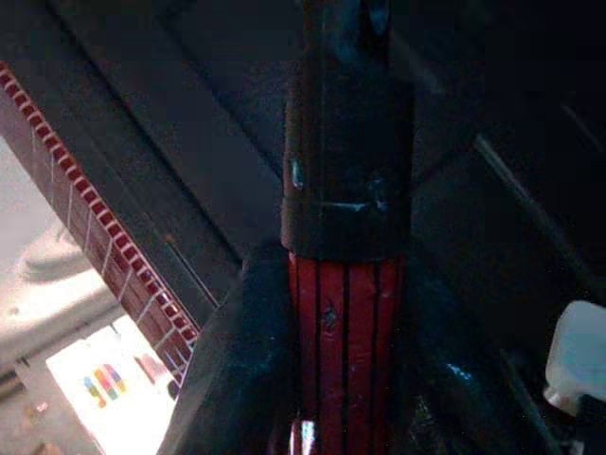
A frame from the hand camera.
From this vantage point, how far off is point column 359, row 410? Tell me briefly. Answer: Estimated at 6.8cm.
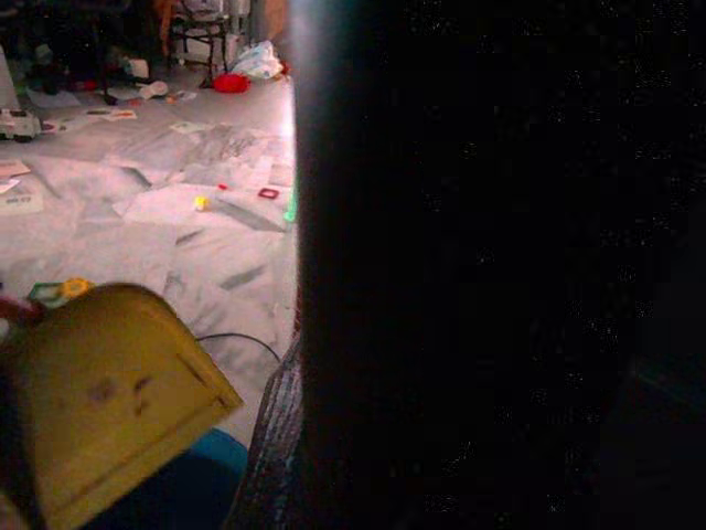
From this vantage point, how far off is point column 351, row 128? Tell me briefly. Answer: Estimated at 4.8cm.
